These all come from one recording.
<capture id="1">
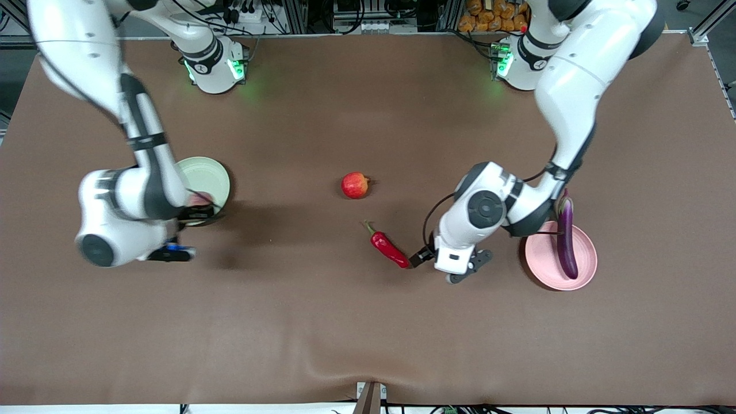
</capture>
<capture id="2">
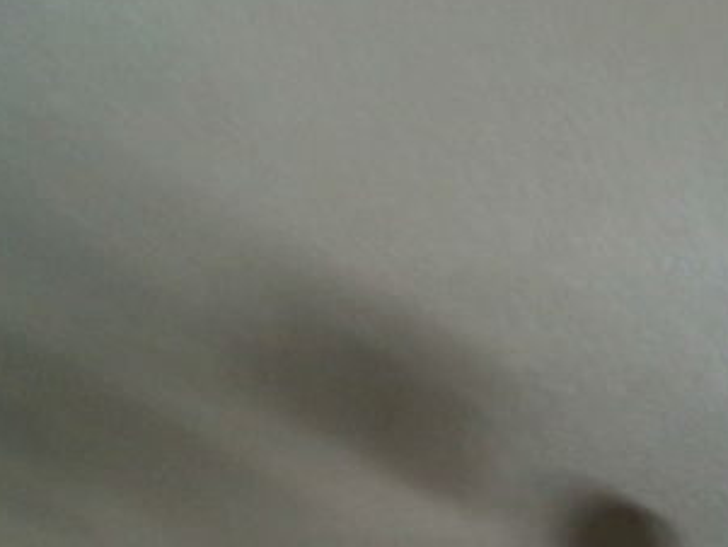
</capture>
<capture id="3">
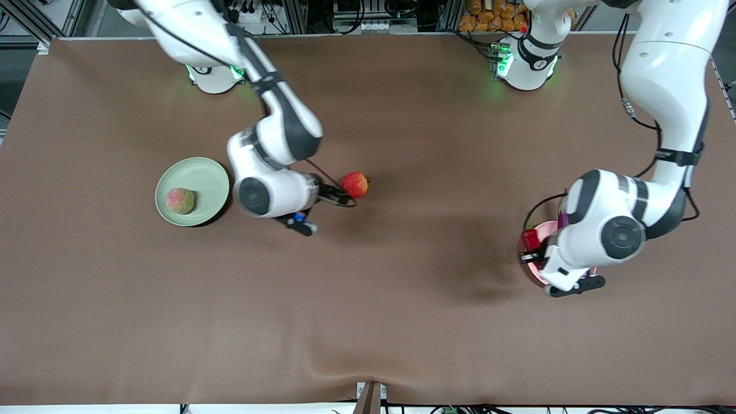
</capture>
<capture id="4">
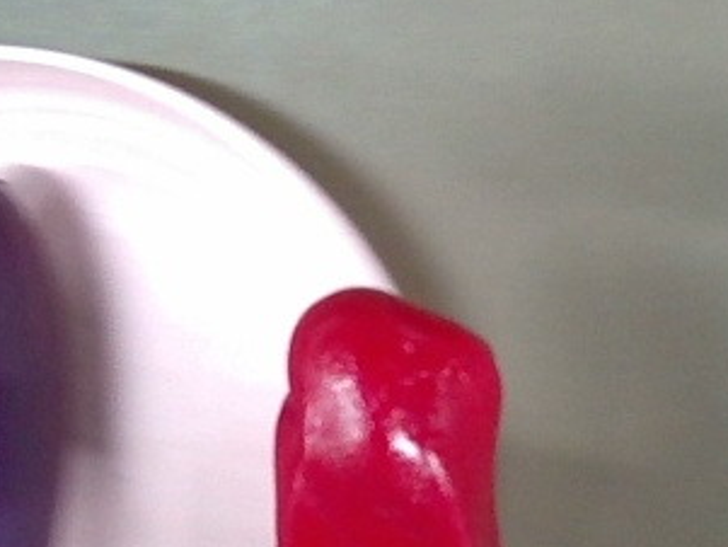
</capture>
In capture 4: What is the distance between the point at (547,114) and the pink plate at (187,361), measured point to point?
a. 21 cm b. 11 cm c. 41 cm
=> b
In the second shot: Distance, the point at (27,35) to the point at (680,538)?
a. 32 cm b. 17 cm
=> b
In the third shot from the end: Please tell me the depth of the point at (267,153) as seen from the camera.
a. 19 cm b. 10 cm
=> a
